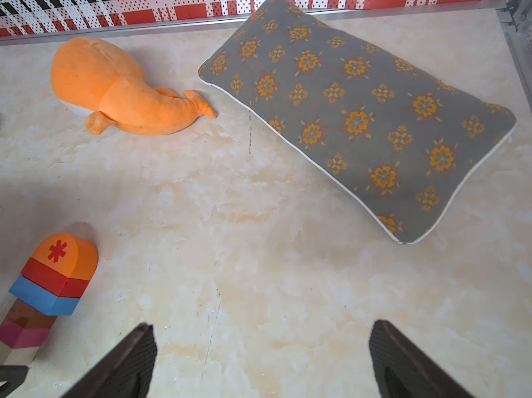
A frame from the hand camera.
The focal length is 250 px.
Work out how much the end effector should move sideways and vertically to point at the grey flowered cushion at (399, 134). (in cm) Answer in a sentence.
Shift it 14.1 centimeters right and 2.7 centimeters up.
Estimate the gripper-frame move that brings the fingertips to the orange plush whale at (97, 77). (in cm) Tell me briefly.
Roughly 21.6 centimeters left, 7.4 centimeters up and 30.0 centimeters forward.
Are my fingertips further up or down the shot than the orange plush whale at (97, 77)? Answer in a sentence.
The fingertips are further down in the shot.
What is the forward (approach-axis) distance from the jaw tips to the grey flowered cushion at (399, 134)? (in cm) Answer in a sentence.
I'd say 19.9 centimeters.
